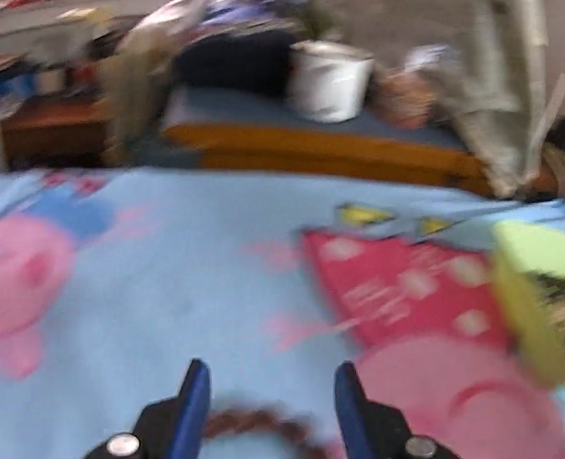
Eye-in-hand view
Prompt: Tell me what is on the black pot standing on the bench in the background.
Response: The pot on the bench is white, not black, and the blur makes it hard to tell what is in or on it.

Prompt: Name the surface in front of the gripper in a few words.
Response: A light blue cartoon-print cloth

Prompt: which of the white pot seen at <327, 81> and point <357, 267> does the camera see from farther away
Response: Of the white pot seen at <327, 81> and point <357, 267>, the more remote from the camera is the white pot seen at <327, 81>.

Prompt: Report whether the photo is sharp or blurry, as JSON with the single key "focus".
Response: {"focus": "blurry"}

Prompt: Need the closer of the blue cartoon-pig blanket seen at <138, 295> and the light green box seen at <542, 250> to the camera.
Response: Of the two, the blue cartoon-pig blanket seen at <138, 295> and the light green box seen at <542, 250>, the one nearest the camera is the blue cartoon-pig blanket.

